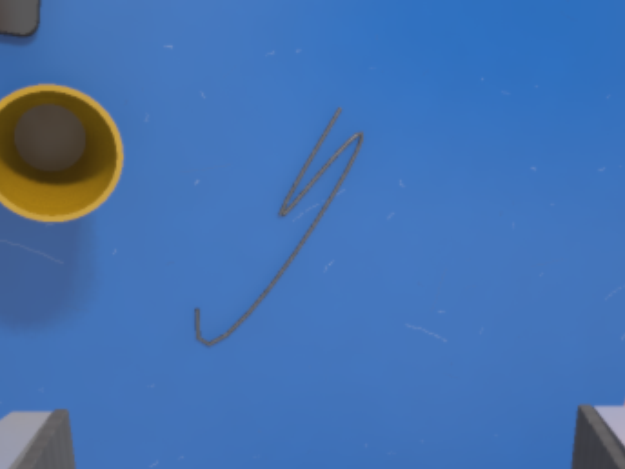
For this photo, is the surface at (298,326) or the cup at (49,153) closer to the camera? Answer in a sentence. -> Pretty sure it's the cup at (49,153).
Taking depth into account, what's the distance between the surface at (218,426) and the cup at (49,153)? Answer in a sentence. -> It comes to 22.3 centimetres.
How much distance separates the camera from the surface at (28,237)? Tell me briefly. -> Depth: 45.5 centimetres.
So is the surface at (175,69) further from the camera than 100 centimetres, would you say? -> no
What is the true 3D distance from the surface at (175,69) to the surface at (516,75)? Answer in a sentence. -> I get 25.7 centimetres.
Estimate how far from the lens the surface at (218,426) is. Tell me briefly. -> Roughly 52.5 centimetres from the viewpoint.
